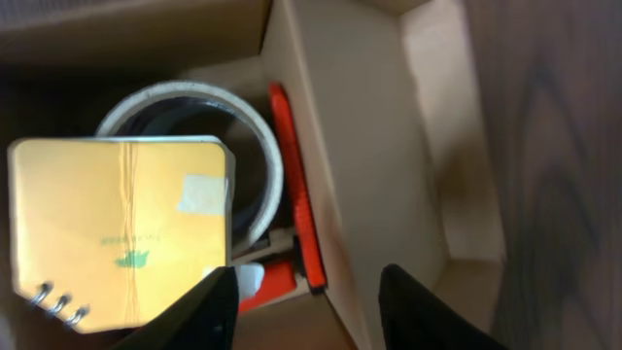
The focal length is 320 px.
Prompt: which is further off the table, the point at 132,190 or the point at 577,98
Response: point at 132,190

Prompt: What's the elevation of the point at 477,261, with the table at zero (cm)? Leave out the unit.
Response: 3.0

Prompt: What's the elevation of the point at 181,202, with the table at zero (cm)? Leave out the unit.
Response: 9.0

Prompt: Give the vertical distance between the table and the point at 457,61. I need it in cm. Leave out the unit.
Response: 3.2

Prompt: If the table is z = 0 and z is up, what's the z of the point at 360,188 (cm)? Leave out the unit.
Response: 8.1

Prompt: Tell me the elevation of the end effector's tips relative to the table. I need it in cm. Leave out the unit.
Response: 14.2

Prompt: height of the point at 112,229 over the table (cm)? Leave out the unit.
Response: 9.2

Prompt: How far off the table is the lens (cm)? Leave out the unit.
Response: 23.1

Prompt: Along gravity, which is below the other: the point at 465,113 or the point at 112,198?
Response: point at 465,113

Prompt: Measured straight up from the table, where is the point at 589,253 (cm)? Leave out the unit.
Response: 0.0

